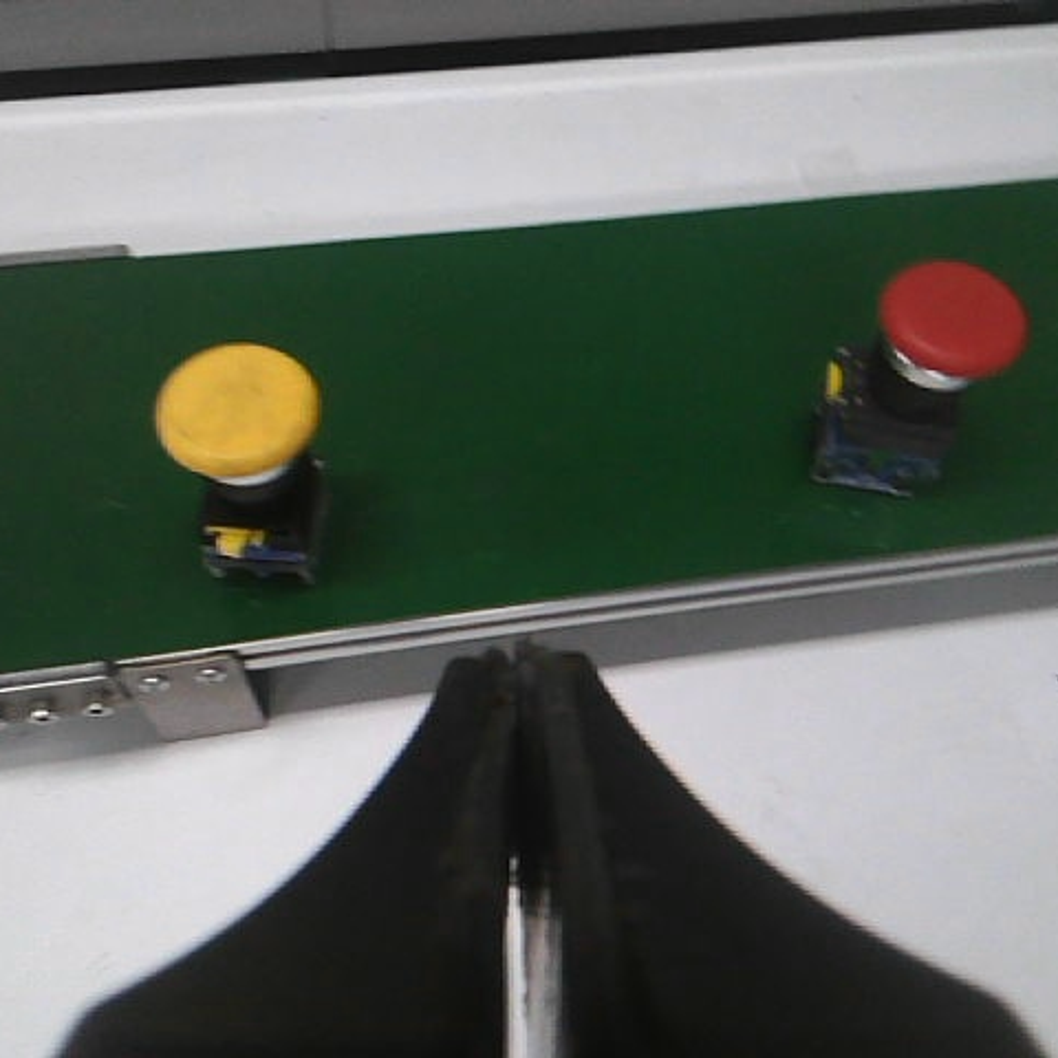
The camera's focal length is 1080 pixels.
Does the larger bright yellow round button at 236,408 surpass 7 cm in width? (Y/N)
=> N
